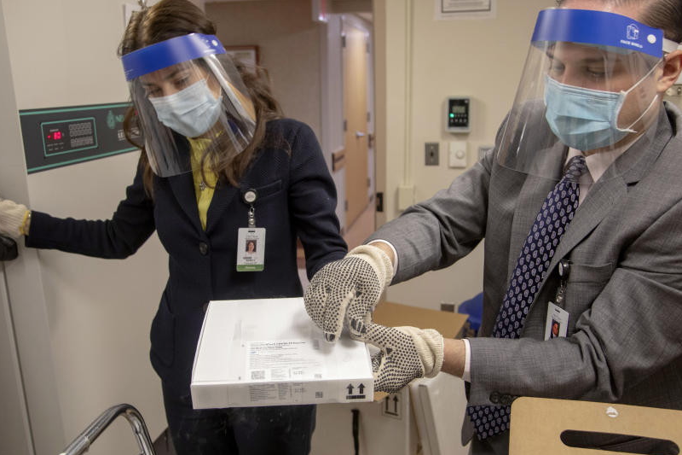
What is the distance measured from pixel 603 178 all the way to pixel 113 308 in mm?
1687

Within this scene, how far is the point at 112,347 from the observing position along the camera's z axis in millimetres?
2083

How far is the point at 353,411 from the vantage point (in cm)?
211

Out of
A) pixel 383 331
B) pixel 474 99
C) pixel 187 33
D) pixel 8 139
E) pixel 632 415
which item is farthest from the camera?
pixel 474 99

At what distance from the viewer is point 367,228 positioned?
674 cm

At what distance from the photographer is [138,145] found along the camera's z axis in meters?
1.48

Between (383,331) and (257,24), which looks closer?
(383,331)

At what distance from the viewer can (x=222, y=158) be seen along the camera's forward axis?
138 centimetres

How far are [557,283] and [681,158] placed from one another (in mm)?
265

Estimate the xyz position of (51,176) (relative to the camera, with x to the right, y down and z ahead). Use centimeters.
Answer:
(-85, -15, 176)

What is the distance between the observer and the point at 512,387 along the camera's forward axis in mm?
919

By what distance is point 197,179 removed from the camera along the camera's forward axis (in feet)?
4.68

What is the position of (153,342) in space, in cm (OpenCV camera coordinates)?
(-47, 29, 149)

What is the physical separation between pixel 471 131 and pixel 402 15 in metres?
0.62

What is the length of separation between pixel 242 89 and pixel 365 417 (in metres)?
1.27

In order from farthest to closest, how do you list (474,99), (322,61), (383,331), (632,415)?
(322,61), (474,99), (383,331), (632,415)

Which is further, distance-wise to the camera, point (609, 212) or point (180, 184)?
point (180, 184)

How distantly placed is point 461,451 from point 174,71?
1.70 m

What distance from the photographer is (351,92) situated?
264 inches

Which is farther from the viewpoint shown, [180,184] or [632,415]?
[180,184]

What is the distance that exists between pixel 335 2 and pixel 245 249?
5272mm

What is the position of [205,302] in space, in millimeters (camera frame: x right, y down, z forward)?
(-321, 178, 1414)

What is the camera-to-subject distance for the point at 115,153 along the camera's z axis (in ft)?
6.79
